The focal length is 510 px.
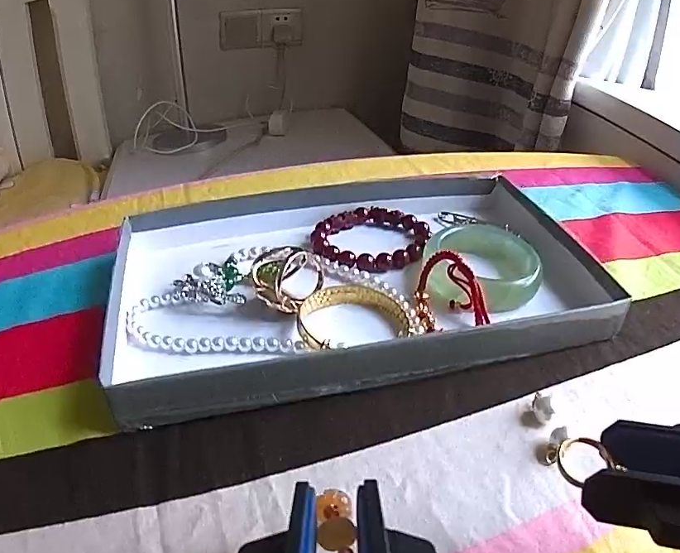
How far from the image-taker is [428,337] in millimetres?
234

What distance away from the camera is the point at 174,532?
18.1 cm

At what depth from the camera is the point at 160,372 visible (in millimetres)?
251

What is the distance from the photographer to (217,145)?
938 mm

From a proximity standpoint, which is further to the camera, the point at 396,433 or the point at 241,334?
the point at 241,334

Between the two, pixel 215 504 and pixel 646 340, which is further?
pixel 646 340

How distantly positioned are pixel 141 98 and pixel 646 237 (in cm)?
98.2

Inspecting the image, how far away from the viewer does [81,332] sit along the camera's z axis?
283 mm

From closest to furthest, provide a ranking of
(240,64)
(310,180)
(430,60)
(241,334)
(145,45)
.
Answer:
1. (241,334)
2. (310,180)
3. (430,60)
4. (145,45)
5. (240,64)

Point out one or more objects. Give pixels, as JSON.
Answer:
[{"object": "gold bangle", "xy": [348, 322]}, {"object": "dark red bead bracelet", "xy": [369, 239]}, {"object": "white pearl necklace", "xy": [208, 343]}]

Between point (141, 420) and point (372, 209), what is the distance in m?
0.228

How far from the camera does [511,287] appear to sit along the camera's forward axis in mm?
290

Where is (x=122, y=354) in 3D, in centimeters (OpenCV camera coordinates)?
(-11.7, 3.9, 25.4)

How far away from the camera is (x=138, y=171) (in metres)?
0.864

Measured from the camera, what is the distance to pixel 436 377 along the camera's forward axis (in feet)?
0.836

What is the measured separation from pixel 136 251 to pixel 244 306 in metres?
0.101

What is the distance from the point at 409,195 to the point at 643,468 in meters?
0.286

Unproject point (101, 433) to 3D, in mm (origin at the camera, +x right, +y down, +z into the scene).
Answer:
(-117, 72, 221)
